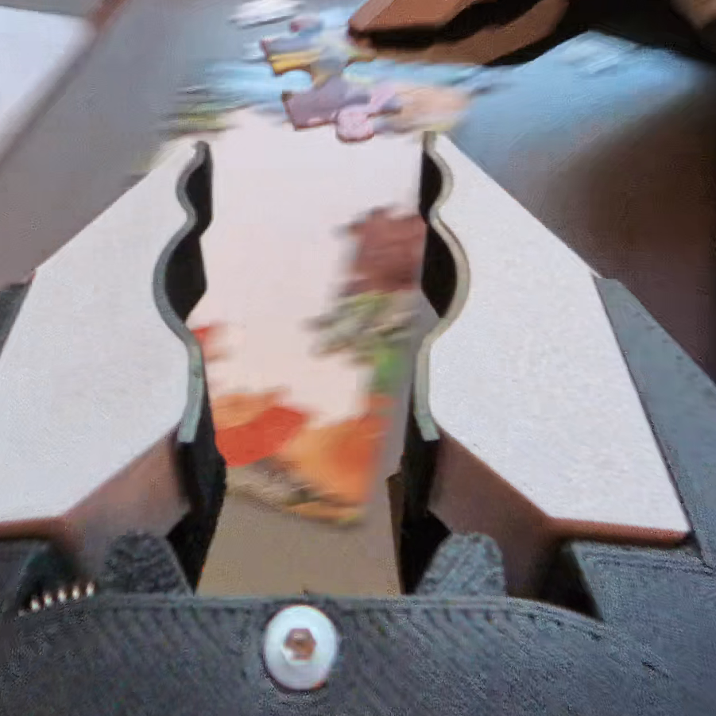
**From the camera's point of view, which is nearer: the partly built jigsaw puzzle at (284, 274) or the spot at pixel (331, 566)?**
spot at pixel (331, 566)

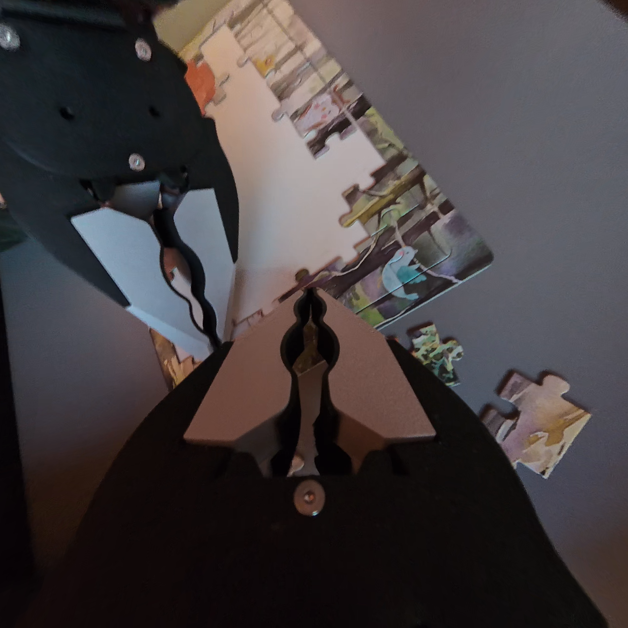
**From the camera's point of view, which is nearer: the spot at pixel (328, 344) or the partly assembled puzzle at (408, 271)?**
spot at pixel (328, 344)

